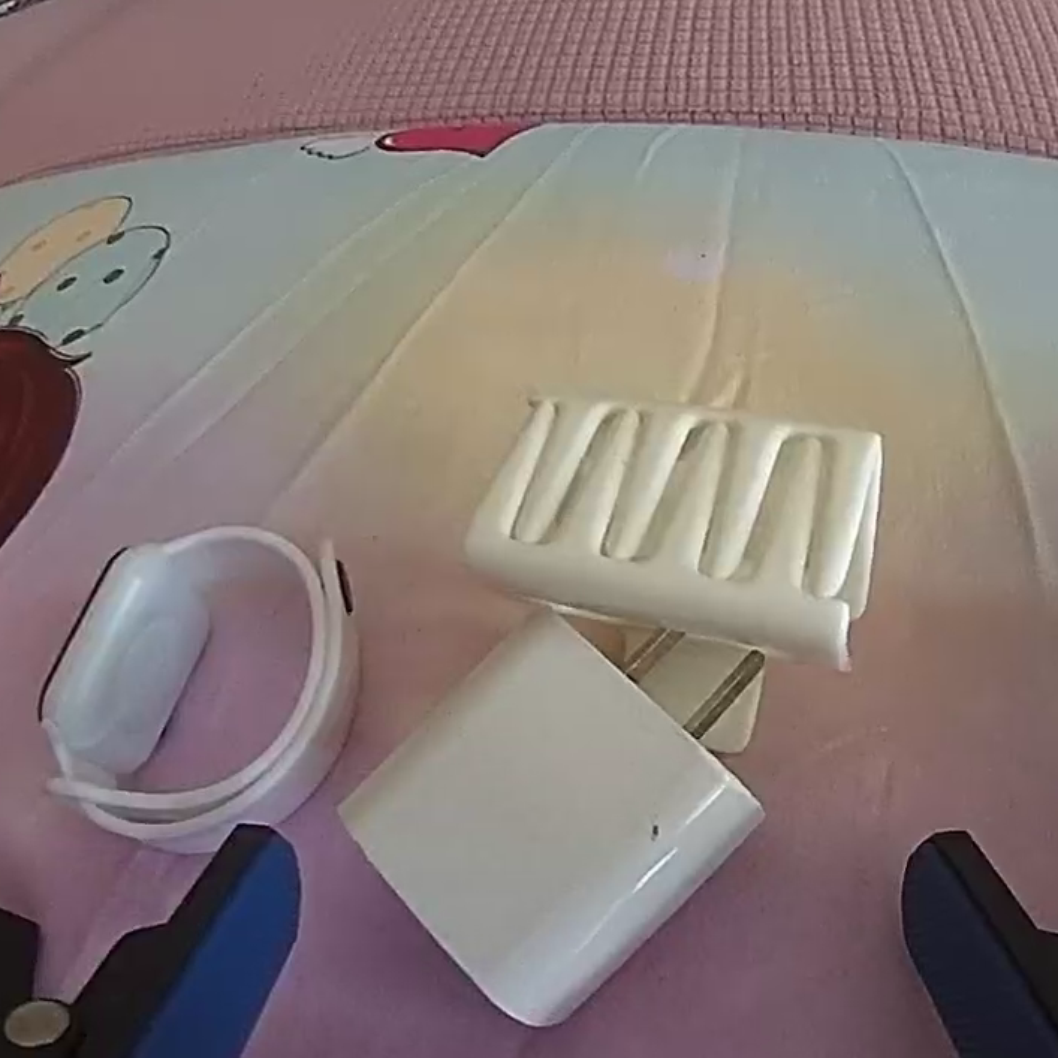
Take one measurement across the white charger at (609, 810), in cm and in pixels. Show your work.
Physical size ≈ 4.0 cm
Endpoints: (473, 674), (691, 892)
Apparent size = √((691 − 473)² + (892 − 674)²) = 308 px
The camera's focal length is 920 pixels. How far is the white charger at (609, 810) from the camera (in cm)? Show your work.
Depth = focal length × physical size / apparent size = 920 × 4.0 / 308 = 11.9 cm
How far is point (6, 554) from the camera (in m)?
0.19
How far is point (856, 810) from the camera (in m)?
0.13
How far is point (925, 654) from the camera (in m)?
0.14
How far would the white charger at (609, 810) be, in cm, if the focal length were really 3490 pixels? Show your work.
Depth = focal length × physical size / apparent size = 3490 × 4.0 / 308 = 45.3 cm
